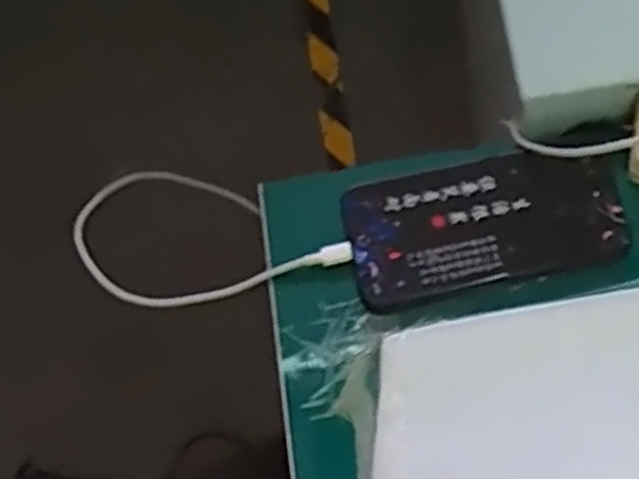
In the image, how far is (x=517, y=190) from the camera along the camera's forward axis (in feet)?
1.507

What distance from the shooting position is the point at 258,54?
1.374 m

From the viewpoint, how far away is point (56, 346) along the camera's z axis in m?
0.596

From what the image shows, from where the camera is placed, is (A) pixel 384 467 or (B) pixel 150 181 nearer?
(A) pixel 384 467

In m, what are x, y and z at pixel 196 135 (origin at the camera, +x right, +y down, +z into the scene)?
(-0.187, -0.166, 1.430)

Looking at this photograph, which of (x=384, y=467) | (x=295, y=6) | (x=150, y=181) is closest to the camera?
(x=384, y=467)

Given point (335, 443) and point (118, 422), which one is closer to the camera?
point (335, 443)

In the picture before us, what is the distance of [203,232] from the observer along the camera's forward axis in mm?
626

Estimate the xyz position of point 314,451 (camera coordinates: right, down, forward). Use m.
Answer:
(-0.002, 0.113, 0.444)

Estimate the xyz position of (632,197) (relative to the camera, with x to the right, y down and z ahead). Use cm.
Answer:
(17.9, -2.6, 45.2)

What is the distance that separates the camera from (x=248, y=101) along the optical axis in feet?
4.741

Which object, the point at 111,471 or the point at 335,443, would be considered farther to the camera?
the point at 111,471

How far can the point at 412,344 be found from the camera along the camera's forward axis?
44.4 centimetres

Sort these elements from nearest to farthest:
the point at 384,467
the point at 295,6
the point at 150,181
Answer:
1. the point at 384,467
2. the point at 150,181
3. the point at 295,6

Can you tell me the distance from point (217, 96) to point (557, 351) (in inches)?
41.67

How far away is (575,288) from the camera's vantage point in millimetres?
444

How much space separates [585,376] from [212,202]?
324mm

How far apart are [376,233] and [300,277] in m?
0.050

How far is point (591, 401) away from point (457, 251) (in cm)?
11.1

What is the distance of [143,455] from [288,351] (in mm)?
241

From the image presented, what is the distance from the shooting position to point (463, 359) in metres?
0.433

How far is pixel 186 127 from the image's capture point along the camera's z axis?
1419mm

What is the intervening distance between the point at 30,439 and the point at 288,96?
3.102ft
